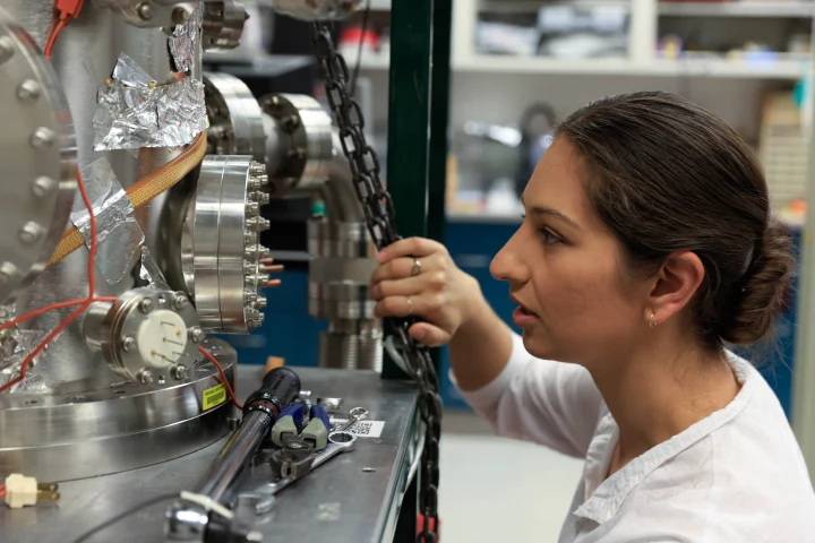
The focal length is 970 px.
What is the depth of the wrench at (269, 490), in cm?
79.0
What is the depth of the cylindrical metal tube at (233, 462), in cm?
77.5
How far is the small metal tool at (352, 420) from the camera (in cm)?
100.7
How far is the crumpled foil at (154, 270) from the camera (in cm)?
87.5
